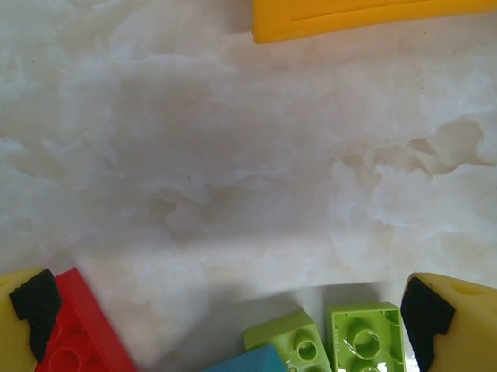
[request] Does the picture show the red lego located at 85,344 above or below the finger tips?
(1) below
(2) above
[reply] 1
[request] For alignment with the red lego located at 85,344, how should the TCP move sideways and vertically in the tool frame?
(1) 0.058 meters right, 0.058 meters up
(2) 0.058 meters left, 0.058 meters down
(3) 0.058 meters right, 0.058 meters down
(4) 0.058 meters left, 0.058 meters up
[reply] 2
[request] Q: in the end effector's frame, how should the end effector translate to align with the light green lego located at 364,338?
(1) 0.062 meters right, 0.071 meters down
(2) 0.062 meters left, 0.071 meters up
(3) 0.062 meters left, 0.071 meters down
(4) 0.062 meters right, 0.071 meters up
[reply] 1
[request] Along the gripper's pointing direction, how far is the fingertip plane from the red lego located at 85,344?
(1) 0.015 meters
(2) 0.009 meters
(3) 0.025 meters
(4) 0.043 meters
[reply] 3
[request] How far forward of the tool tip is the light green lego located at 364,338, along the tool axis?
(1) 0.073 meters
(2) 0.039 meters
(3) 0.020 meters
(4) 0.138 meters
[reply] 2
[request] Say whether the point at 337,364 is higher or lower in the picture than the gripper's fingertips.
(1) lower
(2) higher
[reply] 1
